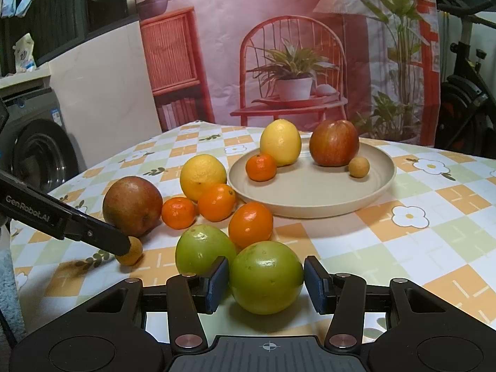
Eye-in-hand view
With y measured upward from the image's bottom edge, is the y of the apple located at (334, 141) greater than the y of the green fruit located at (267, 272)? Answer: yes
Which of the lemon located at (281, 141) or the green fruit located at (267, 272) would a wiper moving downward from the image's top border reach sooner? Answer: the lemon
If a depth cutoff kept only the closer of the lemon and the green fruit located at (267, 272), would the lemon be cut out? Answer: yes
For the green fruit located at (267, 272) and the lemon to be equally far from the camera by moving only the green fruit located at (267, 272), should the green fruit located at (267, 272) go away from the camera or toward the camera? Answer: away from the camera
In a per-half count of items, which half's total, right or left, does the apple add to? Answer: right
